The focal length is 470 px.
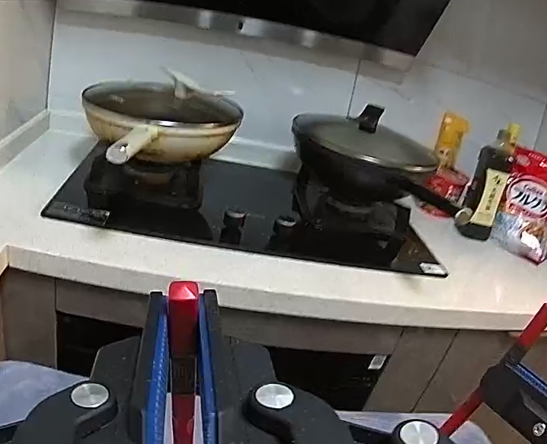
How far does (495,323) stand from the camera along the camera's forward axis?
31.53 inches

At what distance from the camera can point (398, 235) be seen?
95.3 cm

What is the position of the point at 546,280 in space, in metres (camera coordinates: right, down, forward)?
(0.647, 0.146, 0.961)

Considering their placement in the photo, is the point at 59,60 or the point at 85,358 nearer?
the point at 85,358

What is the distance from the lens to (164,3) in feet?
3.17

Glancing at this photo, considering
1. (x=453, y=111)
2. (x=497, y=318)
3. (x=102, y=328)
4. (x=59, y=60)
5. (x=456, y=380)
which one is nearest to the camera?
(x=102, y=328)

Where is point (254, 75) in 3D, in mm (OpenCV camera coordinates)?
(-42, -365, 1138)

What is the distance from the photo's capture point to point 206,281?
2.244 ft

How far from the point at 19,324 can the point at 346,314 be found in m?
0.55

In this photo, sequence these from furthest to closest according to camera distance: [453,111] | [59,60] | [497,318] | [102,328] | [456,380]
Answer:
[453,111] → [59,60] → [456,380] → [497,318] → [102,328]

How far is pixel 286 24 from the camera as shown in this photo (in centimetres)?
102.3

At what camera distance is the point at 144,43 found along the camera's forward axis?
3.501ft

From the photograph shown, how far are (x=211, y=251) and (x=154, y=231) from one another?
103mm

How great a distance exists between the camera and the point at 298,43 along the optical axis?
106.6 centimetres

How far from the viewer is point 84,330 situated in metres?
0.73

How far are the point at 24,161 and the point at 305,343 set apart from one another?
690 mm

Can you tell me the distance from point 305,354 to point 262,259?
7.25 inches

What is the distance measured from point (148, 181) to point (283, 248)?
0.30 m

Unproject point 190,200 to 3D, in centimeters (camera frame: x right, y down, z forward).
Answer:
(-16.1, -4.1, 89.8)

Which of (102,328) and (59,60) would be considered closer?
(102,328)

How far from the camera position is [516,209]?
105.2 centimetres

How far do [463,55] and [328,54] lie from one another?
0.40m

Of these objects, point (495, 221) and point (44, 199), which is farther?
point (495, 221)
